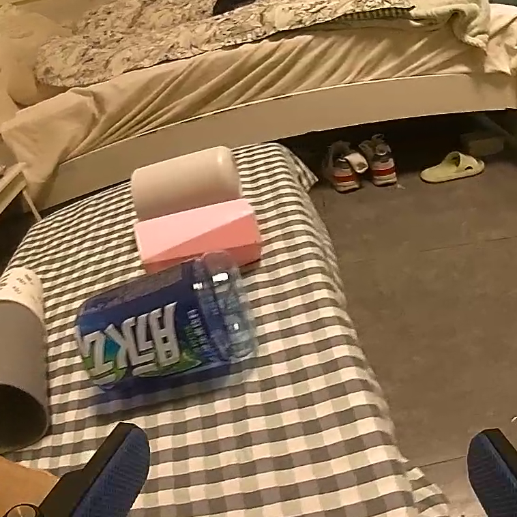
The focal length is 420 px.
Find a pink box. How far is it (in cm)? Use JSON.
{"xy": [168, 240], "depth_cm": 30.2}
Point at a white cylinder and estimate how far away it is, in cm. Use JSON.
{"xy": [202, 179], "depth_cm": 37.9}
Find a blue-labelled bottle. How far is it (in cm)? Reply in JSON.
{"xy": [175, 326], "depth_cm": 23.6}
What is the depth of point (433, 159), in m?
1.47
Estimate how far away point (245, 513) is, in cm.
20.1
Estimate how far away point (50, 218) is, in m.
0.53
